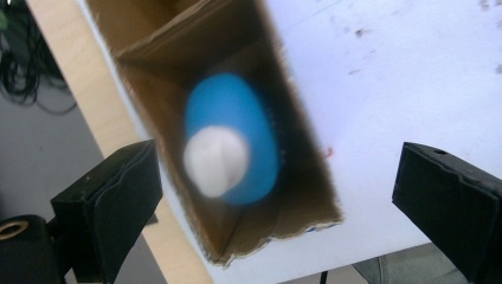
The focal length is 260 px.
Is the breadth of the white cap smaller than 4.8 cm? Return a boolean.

true

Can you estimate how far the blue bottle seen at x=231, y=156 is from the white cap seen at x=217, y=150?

0.7 cm

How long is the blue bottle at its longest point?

8.0 cm

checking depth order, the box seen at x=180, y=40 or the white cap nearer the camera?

the white cap

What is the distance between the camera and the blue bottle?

12.1 cm

